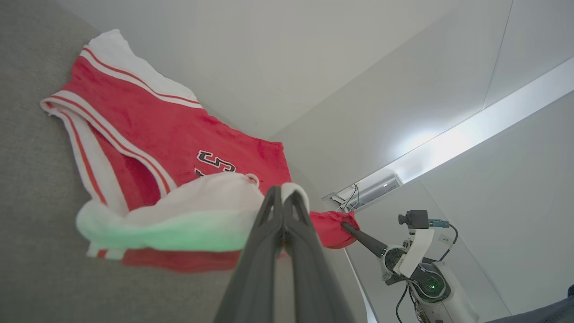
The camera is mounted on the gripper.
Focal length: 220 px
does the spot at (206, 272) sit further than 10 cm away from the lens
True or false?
true
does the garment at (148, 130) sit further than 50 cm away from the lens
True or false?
false
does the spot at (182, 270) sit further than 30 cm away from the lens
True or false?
false
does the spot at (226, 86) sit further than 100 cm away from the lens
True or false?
false
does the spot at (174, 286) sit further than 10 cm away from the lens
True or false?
true
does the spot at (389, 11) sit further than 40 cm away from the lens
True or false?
true
